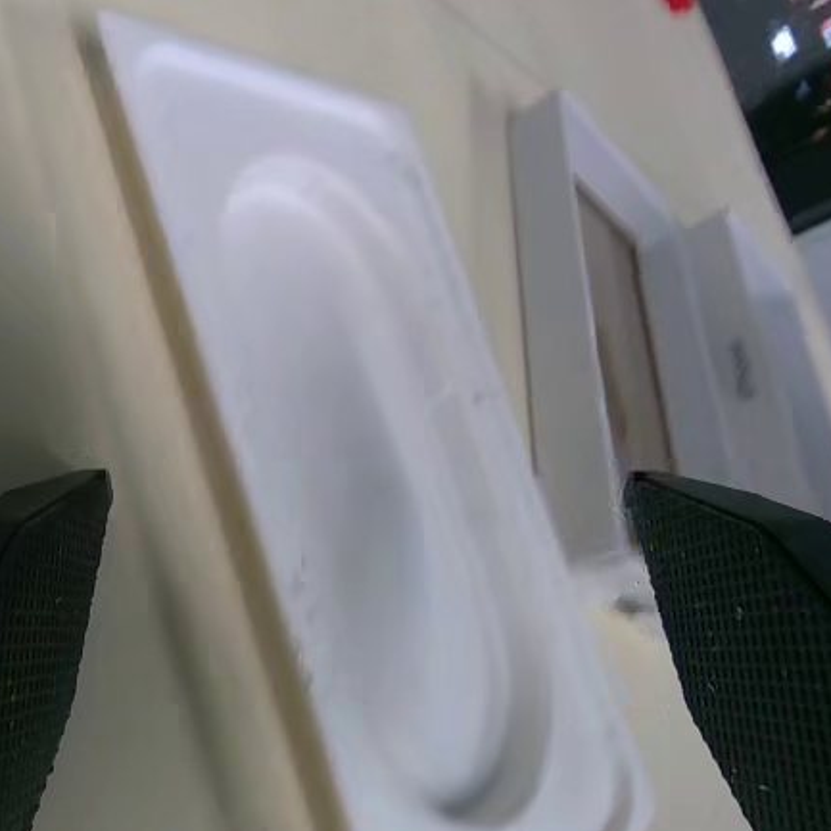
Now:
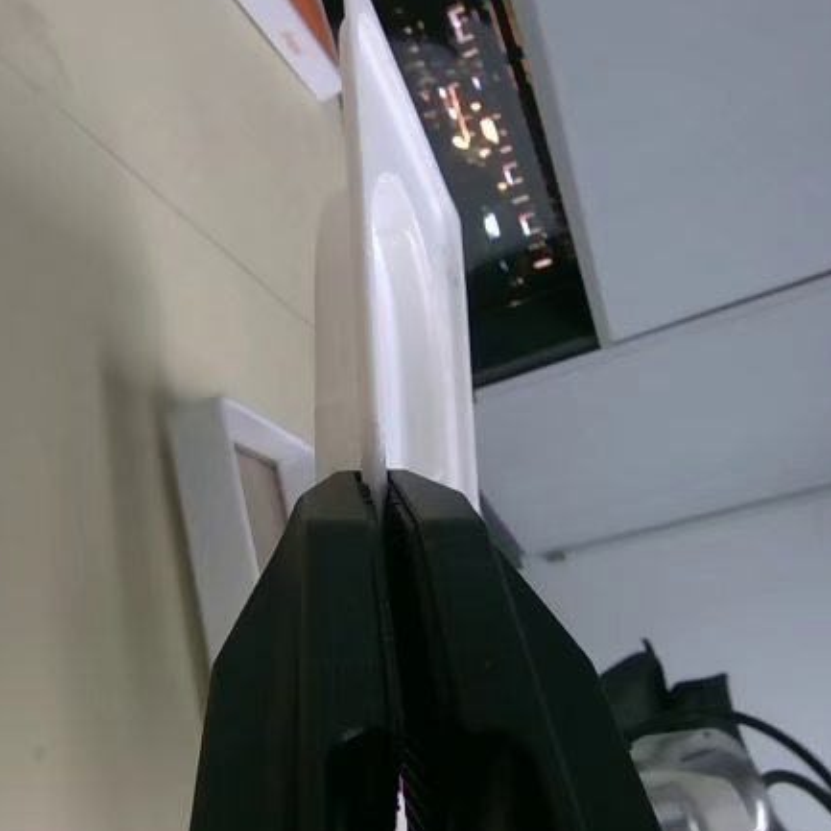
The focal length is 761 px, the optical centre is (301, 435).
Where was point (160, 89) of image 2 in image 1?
out of view
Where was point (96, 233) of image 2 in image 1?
[422, 75]
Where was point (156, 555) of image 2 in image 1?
[542, 408]
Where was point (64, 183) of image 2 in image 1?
[383, 25]
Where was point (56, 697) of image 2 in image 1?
[482, 551]
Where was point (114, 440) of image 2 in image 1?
[482, 289]
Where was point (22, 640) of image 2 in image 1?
[443, 492]
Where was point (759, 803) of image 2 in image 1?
out of view
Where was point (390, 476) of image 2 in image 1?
on the gripper
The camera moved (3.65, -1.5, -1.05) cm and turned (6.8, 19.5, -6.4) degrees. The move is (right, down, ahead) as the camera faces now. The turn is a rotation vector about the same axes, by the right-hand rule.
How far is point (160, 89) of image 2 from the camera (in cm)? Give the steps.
Same point in image 1: out of view, so can't triangulate
Depth by eye ~ 35.1 cm
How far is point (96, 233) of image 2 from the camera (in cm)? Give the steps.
Same point in image 1: (422, 75)
Lens distortion: small
Without the rotation = (422, 75) rotated by (-6.8, -19.5, 6.4) degrees = (194, 182)
Shift in x = 194 - 96 = 98 px
Pixels from centre = 194 - 301 = -107 px
Depth = (focal length * move right - pixels from centre * move ahead) / shift = (761 * 3.65 - (-107) * (-1.05)) / 98 = (2777.65 - 112.35) / 98 = 2665.3 / 98 = 27.2 cm
